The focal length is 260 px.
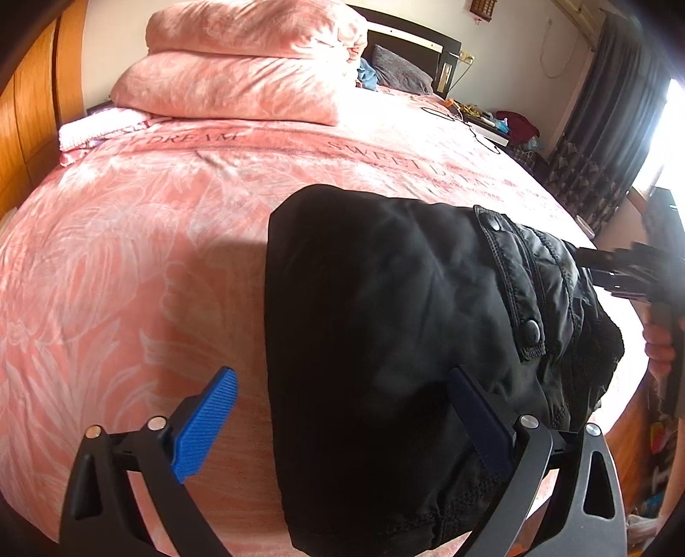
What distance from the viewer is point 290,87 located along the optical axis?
429 mm

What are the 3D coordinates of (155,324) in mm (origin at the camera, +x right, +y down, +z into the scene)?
(-151, 27, 173)

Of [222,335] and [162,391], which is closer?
[162,391]

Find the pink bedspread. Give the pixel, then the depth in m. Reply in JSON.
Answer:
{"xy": [128, 256], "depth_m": 0.202}

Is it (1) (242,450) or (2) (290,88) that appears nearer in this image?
(1) (242,450)

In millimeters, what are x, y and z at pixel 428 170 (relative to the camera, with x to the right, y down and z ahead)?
(170, -237, 457)

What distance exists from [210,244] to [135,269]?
0.083m

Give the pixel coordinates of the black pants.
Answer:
[385,342]

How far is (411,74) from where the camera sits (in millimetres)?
1151

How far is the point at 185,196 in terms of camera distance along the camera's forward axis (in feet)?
0.896

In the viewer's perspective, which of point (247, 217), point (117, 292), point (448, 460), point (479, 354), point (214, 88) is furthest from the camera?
point (214, 88)

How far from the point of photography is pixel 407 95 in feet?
3.763

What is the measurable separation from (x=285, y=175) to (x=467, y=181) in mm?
383

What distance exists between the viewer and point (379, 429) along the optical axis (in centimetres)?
11.3

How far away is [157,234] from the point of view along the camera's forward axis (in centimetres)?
22.7

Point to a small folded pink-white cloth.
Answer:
(94,128)

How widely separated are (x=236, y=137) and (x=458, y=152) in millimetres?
578

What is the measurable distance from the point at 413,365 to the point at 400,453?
0.046 m

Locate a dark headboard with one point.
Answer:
(410, 38)

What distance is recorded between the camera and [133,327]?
0.541 feet

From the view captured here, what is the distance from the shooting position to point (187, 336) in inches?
6.91
